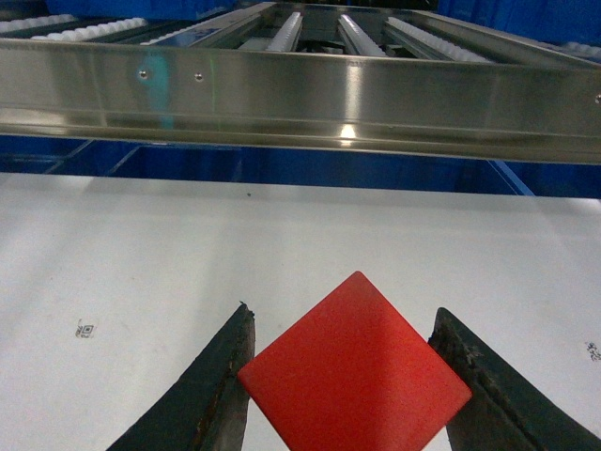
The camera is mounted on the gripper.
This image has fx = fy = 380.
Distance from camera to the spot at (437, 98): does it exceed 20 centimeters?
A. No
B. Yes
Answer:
B.
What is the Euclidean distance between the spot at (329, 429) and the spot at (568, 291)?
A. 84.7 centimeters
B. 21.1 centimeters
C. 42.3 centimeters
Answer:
C.
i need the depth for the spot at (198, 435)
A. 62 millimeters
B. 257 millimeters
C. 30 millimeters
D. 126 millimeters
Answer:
A.
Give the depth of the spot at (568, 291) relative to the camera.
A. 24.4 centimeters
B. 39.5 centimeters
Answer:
B.
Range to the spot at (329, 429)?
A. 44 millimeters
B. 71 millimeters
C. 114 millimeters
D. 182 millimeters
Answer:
B.
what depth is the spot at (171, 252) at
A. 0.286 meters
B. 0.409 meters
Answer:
B.
